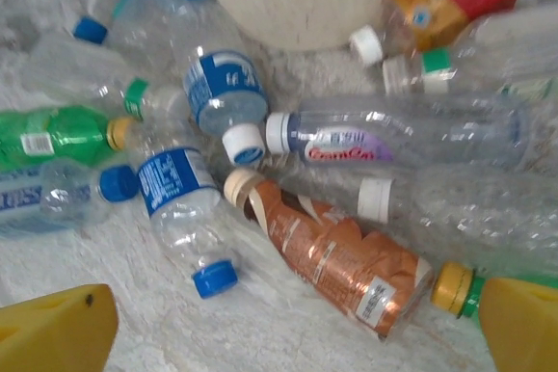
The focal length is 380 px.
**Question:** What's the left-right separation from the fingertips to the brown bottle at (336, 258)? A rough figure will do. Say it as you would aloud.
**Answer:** one inch right

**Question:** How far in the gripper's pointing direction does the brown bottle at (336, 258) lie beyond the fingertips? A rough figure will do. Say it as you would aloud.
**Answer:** four inches

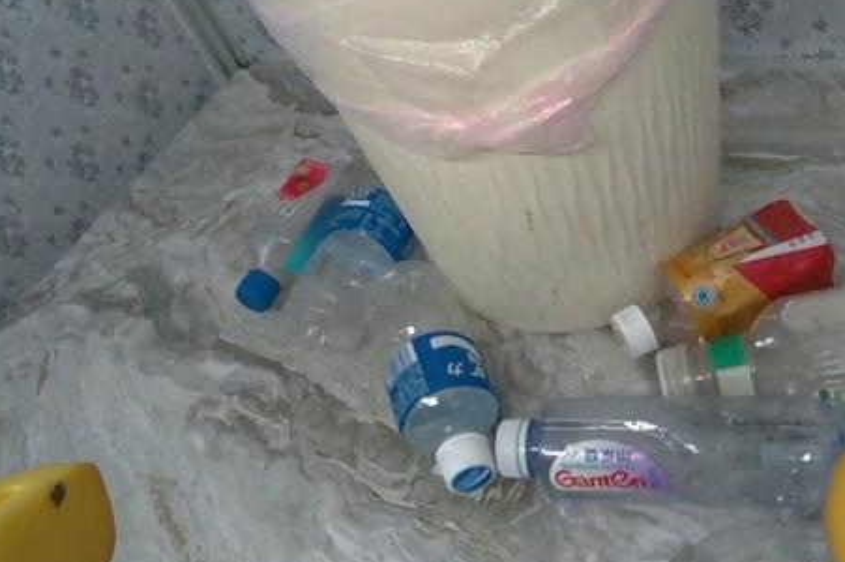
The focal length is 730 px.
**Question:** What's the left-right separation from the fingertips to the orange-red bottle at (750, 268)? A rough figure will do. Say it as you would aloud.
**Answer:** seven inches right

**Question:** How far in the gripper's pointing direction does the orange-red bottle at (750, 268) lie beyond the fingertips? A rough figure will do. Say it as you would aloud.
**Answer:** twelve inches

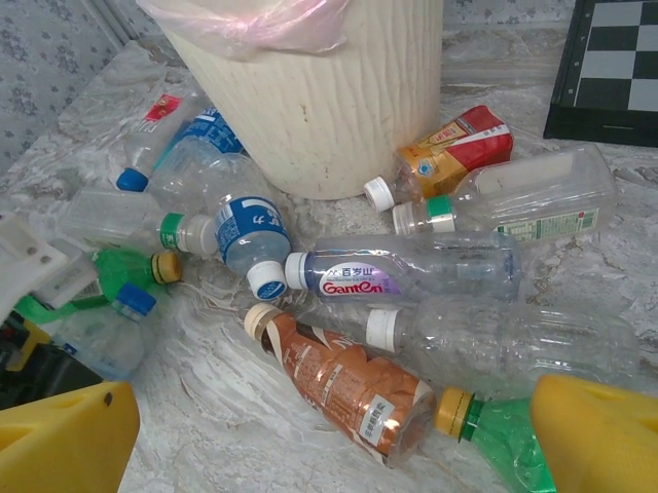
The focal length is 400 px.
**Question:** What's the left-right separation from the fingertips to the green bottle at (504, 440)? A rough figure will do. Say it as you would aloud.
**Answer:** four inches right

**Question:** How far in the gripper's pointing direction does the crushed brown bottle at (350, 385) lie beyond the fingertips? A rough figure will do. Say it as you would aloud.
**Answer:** five inches

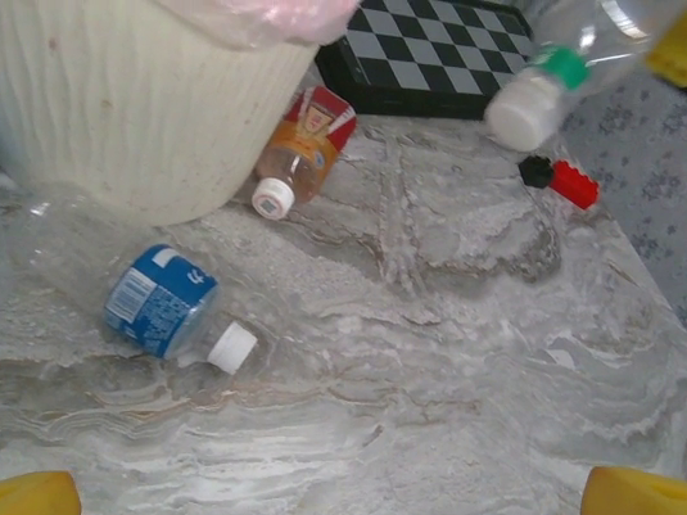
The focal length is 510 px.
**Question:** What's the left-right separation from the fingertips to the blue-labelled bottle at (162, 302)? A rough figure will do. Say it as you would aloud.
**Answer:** four inches left

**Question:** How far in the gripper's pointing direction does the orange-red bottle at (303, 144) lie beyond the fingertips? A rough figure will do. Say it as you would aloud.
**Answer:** fourteen inches

